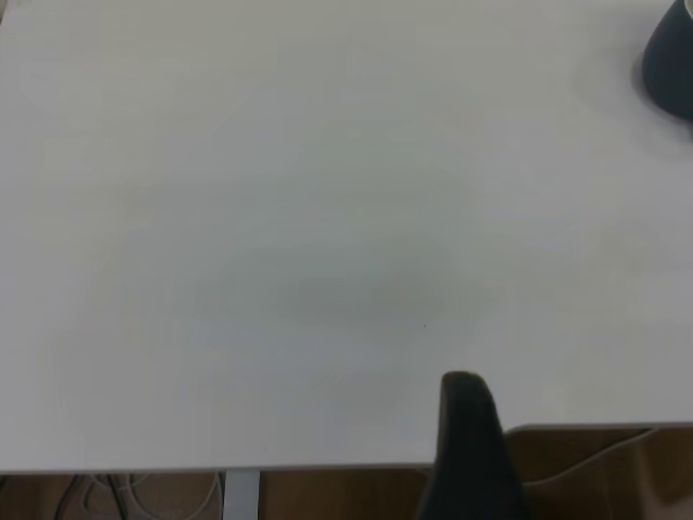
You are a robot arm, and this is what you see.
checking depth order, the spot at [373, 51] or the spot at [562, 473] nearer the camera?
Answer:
spot at [373, 51]
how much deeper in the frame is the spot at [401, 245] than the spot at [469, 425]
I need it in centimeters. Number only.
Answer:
41.7
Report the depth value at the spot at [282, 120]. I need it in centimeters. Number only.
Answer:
56.8
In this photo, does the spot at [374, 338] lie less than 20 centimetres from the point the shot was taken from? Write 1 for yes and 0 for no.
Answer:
0
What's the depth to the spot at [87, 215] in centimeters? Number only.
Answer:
53.3
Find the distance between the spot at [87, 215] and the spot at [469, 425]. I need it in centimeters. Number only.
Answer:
49.2
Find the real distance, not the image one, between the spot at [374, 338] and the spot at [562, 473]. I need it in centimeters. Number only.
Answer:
101.7
